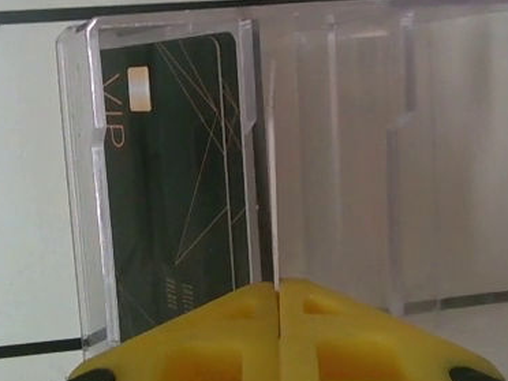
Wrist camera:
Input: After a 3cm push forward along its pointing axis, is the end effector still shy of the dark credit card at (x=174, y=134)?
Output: Yes.
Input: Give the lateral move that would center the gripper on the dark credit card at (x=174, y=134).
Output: Left by 2.4cm.
